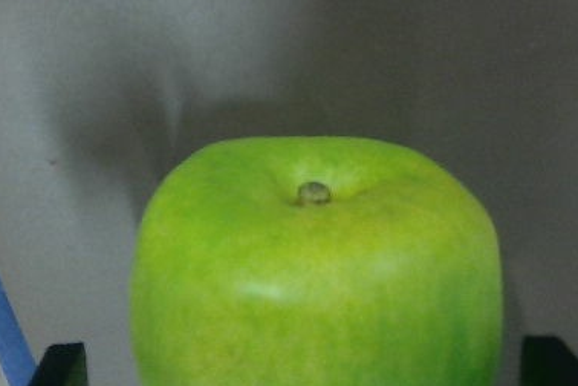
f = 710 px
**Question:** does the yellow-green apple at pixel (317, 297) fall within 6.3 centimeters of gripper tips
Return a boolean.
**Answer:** True

